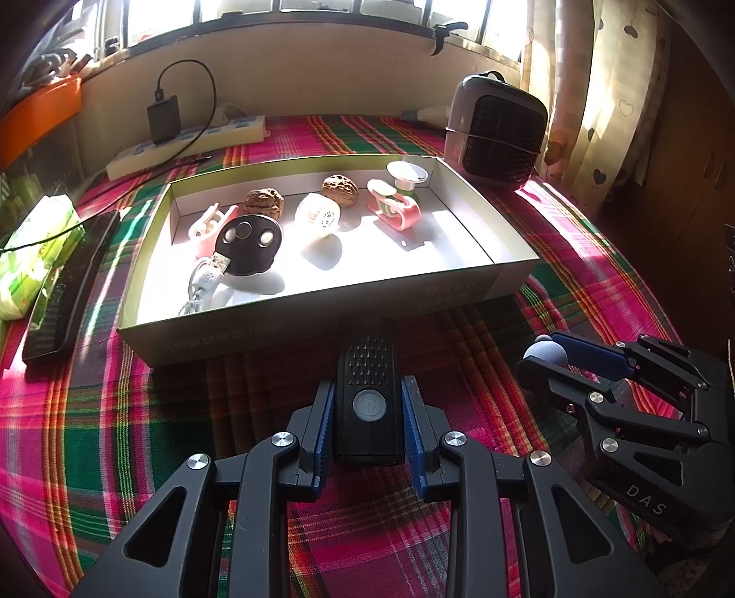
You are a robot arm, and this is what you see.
Work out whether the spot at [310, 268] or the black charger near [164, 120] is the more distant one.
Answer:
black charger near [164, 120]
What's the z-distance of the round button near [370, 396] from the camera, in centimetres? Digits only.
Answer:
10.7
Find the distance between the spot at [366, 370] and the camera. Give it in centimetres. Digits only.
Answer:
11.4
Which lies at the greater depth: the open cardboard box near [321, 318] or the white ball near [316, 215]?
Answer:
white ball
